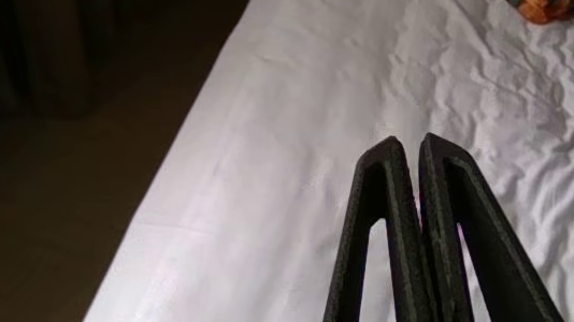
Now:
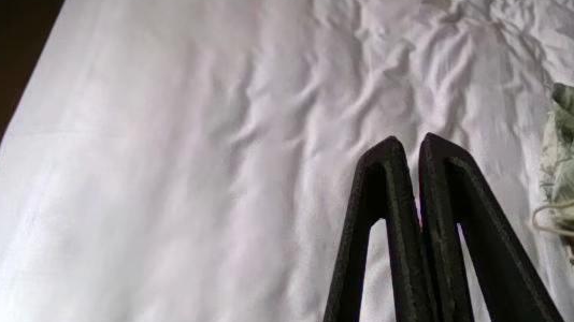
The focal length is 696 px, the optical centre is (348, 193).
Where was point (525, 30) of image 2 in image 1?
out of view
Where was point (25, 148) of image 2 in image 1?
[149, 242]
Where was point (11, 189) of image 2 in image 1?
[132, 282]
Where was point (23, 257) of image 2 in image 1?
out of view
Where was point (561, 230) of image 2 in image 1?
out of view
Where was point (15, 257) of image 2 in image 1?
out of view
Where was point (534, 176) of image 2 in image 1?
out of view
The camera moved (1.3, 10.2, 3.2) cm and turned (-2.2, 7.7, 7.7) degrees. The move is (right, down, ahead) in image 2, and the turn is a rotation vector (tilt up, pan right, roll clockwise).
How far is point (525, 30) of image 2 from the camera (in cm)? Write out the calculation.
Same point in image 1: out of view, so can't triangulate
Depth: about 92.9 cm
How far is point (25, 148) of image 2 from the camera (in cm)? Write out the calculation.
Same point in image 1: (149, 242)
Lens distortion: small
Corrected for the turn = (149, 242) rotated by (2.2, -7.7, -7.7) degrees = (51, 251)
Shift in y = 251 - 148 = 103 px
Pixels from centre = 251 - 193 = 58 px
Depth = (focal length * move down - pixels from centre * move ahead) / shift = (696 * 10.2 - 58 * 3.2) / 103 = (7099.2 - 185.6) / 103 = 6913.6 / 103 = 67.1 cm
